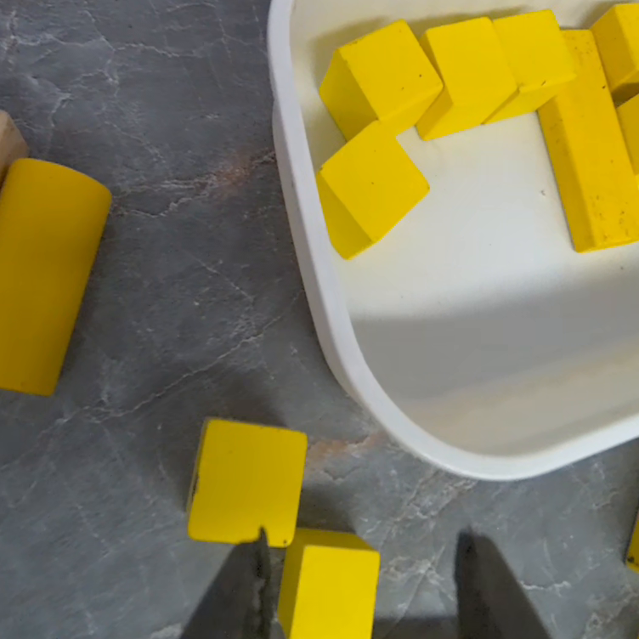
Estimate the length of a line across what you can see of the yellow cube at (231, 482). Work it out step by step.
Physical span: about 3.0 cm
Edge pixels: (194, 477), (299, 492)
Span in pixels = sqrt((299 - 194)^2 + (492 - 477)^2) = 106 px
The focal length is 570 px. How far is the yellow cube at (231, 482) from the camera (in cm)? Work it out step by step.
Distance from the camera = focal length * physical span / span in pixels = 570 * 3.0 / 106 = 16.1 cm
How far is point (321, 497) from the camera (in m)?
0.20
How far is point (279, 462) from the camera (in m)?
0.17
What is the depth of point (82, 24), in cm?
20.7
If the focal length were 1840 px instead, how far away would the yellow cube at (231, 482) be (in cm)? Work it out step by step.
Distance from the camera = focal length * physical span / span in pixels = 1840 * 3.0 / 106 = 52.1 cm
